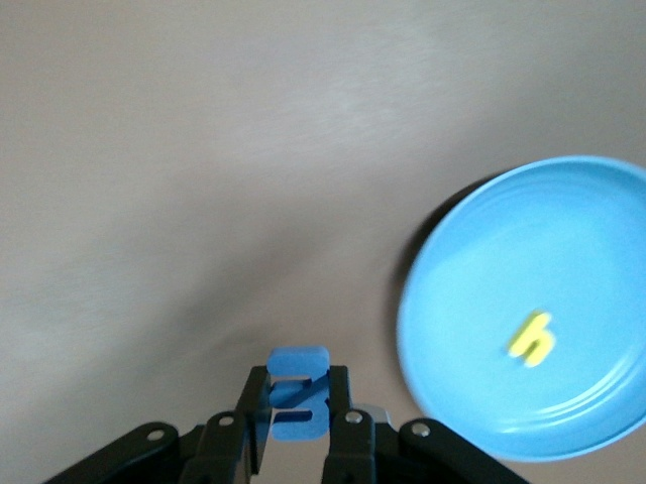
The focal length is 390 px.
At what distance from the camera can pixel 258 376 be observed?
14.9 cm

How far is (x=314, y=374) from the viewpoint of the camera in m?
0.144

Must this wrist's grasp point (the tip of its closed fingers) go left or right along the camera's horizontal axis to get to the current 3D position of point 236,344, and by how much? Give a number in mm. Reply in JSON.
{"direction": "left", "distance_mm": 47}

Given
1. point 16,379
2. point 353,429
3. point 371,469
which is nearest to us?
point 371,469

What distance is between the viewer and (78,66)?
21.8 centimetres

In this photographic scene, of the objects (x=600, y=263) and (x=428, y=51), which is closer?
(x=428, y=51)

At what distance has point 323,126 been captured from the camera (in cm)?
23.2

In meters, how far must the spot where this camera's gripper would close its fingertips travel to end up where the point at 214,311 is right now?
0.105

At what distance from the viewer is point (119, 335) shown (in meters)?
0.248

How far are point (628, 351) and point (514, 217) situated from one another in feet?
0.414

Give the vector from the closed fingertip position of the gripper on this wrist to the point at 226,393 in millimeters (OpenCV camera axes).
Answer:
(-55, 41, 96)

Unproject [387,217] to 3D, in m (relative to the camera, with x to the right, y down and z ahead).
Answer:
(0.039, -0.016, 0.244)

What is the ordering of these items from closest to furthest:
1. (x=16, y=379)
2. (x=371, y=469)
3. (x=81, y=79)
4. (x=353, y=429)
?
(x=371, y=469) → (x=353, y=429) → (x=81, y=79) → (x=16, y=379)

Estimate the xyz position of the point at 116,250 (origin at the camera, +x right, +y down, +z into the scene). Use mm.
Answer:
(-128, 4, 238)

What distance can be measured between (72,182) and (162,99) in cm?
7.3

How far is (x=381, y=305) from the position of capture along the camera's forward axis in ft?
0.834

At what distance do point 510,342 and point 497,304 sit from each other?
0.097ft

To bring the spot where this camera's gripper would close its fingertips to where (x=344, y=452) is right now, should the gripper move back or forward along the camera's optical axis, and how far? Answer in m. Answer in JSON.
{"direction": "back", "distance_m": 0.068}

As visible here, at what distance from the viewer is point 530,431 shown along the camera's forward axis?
0.864 feet

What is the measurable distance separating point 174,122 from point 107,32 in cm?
5.9

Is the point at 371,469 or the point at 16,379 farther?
the point at 16,379

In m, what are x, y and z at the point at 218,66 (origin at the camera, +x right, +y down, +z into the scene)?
(-0.061, -0.102, 0.222)

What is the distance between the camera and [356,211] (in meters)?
0.242

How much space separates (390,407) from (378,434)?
0.544 feet

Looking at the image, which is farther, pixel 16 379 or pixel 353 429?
pixel 16 379

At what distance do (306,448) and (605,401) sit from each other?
206 millimetres

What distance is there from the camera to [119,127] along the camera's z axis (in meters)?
0.225
